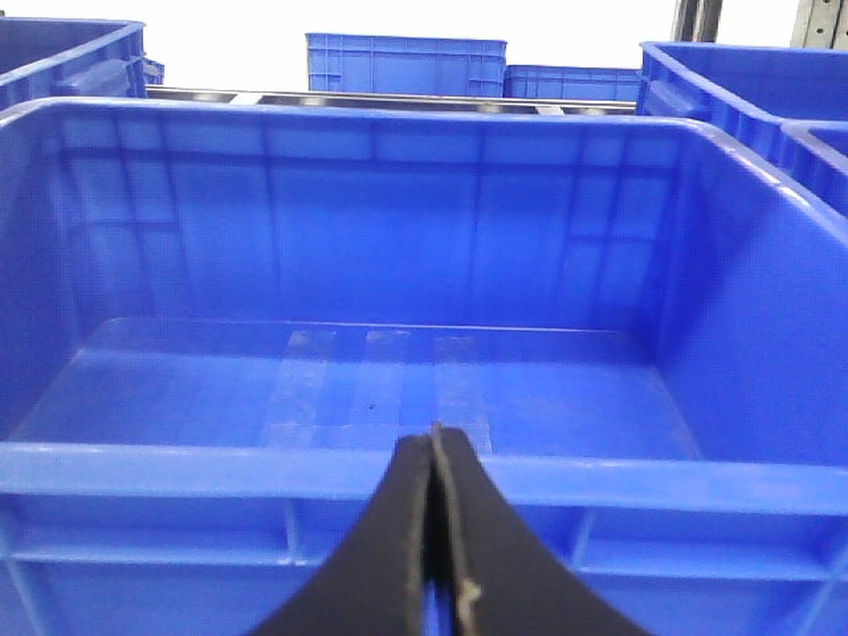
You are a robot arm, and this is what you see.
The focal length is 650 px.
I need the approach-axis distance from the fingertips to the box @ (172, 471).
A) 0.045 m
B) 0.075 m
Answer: A)
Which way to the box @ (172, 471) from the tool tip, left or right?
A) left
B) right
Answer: A)
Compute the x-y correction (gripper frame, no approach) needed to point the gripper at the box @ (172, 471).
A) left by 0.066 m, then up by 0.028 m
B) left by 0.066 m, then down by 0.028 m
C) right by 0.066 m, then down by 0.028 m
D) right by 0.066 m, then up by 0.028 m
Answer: B)
